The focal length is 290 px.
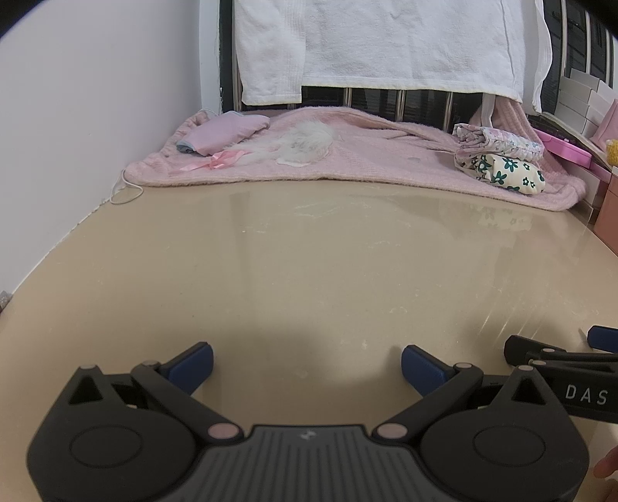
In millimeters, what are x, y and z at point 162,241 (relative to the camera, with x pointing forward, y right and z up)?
(256, -145, 38)

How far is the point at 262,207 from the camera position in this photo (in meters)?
0.310

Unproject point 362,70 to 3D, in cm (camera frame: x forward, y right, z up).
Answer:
(48.8, 11.6, 44.8)

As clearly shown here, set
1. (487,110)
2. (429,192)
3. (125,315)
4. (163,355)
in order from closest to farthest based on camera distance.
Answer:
(163,355), (125,315), (429,192), (487,110)

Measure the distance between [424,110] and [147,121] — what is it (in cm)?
64.1

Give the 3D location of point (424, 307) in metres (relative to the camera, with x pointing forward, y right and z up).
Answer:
(0.191, 0.082, -0.020)

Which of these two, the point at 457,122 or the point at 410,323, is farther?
the point at 457,122

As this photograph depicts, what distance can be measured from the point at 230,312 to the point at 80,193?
322 mm

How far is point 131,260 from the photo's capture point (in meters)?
0.231

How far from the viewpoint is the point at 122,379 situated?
80mm

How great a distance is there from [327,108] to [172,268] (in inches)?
19.96

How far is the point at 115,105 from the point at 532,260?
2.045 feet

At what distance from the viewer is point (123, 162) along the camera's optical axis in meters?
0.384

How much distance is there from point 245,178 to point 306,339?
0.919 ft

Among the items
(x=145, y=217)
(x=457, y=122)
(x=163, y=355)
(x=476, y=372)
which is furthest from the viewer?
(x=457, y=122)

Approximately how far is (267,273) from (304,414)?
11.7 centimetres

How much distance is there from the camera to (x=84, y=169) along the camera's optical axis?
0.963 ft

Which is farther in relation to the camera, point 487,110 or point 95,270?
point 487,110

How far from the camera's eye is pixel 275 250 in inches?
9.61

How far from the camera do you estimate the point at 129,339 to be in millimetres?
161

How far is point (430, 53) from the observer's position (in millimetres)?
435

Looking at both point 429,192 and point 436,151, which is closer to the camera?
point 429,192

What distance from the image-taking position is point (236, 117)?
1.602 ft
